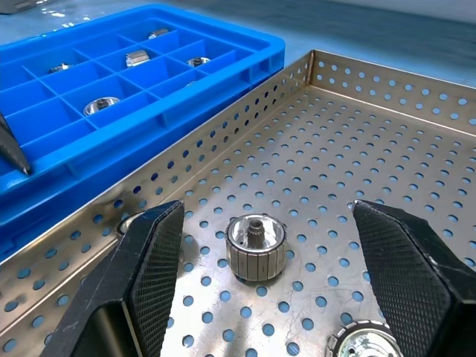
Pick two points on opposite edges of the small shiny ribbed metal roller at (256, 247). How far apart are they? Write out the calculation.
Actual span ~ 3.1 cm
Edge pixels: (227, 247), (284, 247)
Apparent span = 284 - 227 = 57 px
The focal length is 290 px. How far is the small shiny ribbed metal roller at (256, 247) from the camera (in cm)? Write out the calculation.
Depth = focal length * actual span / apparent span = 290 * 3.1 / 57 = 15.8 cm
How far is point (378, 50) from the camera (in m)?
0.36
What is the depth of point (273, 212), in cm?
20.8
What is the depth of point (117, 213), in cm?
19.2
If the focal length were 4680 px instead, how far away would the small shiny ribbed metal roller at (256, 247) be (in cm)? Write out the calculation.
Depth = focal length * actual span / apparent span = 4680 * 3.1 / 57 = 254.5 cm
